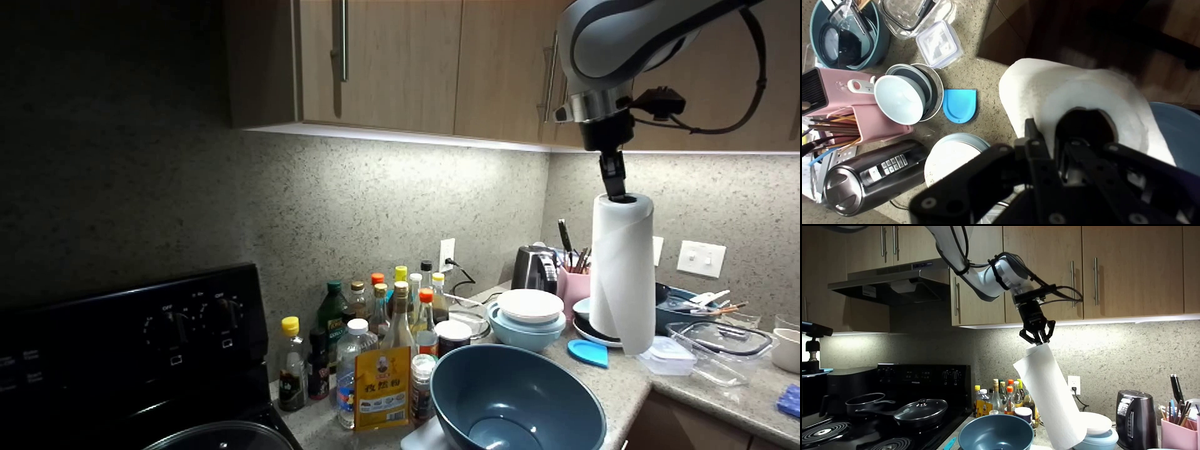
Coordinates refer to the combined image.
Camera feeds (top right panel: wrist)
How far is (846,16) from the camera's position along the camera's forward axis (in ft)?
2.200

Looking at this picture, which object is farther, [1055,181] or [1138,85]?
[1138,85]

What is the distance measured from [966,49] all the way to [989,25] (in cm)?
11.0

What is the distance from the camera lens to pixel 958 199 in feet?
0.284

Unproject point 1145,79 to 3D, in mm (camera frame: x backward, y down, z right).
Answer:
(-1307, -188, 822)

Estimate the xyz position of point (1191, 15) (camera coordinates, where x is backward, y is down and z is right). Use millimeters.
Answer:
(-1225, -522, 1015)

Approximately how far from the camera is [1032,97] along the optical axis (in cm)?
18.1

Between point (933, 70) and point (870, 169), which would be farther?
point (933, 70)

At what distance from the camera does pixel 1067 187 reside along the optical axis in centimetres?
9.6

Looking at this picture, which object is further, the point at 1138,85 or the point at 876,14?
the point at 1138,85

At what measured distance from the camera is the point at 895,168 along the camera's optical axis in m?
0.522

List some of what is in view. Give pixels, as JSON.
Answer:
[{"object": "roll", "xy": [1029, 81]}]

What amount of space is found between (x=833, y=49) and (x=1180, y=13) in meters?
1.615

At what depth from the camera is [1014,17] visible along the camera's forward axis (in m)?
0.971

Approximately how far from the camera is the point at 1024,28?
117.6 cm

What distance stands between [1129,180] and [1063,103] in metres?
0.067

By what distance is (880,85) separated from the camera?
2.021 feet

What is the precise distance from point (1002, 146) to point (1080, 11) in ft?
4.817
